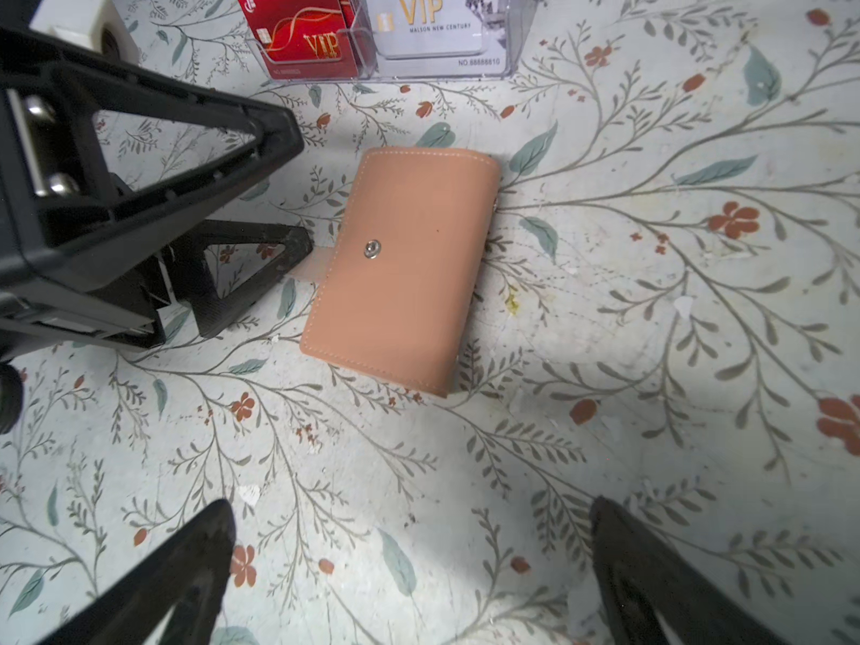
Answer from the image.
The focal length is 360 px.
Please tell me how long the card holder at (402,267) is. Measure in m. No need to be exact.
0.10 m end to end.
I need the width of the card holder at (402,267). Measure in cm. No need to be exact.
I'd put it at 7 cm.
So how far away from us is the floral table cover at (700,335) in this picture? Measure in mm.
Close to 139 mm.
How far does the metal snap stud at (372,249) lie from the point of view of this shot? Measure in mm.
It's 168 mm away.
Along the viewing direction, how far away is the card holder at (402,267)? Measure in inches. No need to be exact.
The depth is 6 in.
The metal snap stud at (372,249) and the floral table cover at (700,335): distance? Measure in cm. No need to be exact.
approx 14 cm
